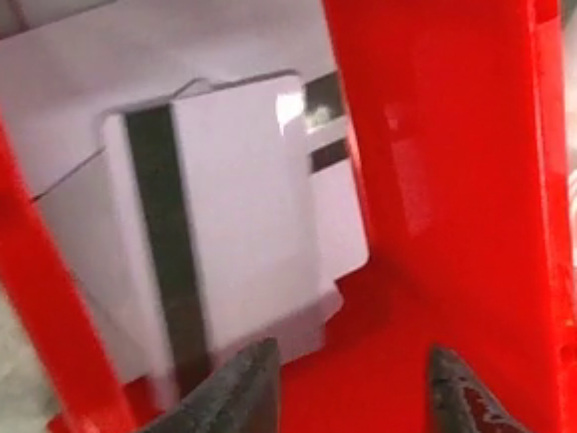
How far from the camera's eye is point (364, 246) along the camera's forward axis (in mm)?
258

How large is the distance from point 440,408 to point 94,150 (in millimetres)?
124

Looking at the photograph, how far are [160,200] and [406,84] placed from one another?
68 mm

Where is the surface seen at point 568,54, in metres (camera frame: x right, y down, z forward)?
(0.088, -0.051, 0.265)

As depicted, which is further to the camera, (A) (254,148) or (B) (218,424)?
(A) (254,148)

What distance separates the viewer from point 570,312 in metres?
0.20

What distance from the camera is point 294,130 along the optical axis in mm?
234

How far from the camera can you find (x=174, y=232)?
226 mm

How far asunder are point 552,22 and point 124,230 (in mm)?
113

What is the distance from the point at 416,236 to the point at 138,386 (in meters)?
0.09

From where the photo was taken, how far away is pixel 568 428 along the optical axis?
0.22m

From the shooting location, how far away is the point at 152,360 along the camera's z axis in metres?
0.23

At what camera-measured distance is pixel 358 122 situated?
244 mm

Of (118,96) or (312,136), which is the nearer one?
(118,96)

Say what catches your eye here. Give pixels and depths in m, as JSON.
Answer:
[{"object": "credit cards", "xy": [222, 156], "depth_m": 0.227}]

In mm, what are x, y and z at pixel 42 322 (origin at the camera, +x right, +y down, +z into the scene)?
(-39, 17, 142)

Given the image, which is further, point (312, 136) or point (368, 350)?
point (368, 350)

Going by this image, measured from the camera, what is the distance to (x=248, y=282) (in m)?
0.24
